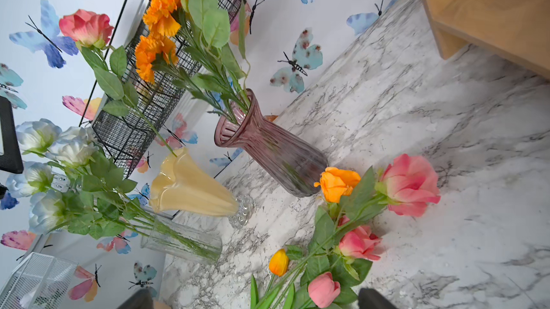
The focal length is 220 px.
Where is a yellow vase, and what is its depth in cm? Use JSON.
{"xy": [190, 189], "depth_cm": 44.1}
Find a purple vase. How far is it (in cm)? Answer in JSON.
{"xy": [273, 156], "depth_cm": 37.2}
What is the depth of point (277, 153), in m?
0.368
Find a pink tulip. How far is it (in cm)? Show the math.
Location: (323, 289)
Endpoints: (312, 300), (334, 281)
Size in the image = √((334 - 312)² + (300 - 281)²) = 29 px
Physical size ≈ 4.1 cm
Distance = focal length · physical size / size in the image = 220 · 4.1 / 29 = 31.1 cm
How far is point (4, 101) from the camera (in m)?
0.240
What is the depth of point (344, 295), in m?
0.320
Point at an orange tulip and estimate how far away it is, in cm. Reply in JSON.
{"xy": [279, 261], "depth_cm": 40.1}
